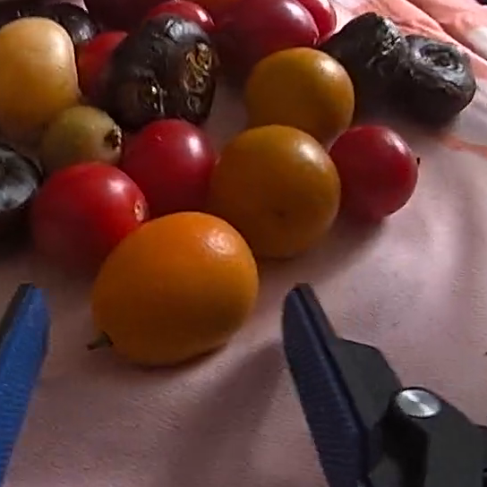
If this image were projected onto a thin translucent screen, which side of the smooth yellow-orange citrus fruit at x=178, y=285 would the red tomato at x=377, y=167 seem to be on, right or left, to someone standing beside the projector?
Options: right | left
right
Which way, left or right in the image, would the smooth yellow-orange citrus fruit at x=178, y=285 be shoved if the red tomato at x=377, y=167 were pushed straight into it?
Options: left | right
left
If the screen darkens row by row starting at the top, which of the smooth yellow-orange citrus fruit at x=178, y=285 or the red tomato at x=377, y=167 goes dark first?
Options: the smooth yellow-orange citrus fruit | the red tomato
the red tomato
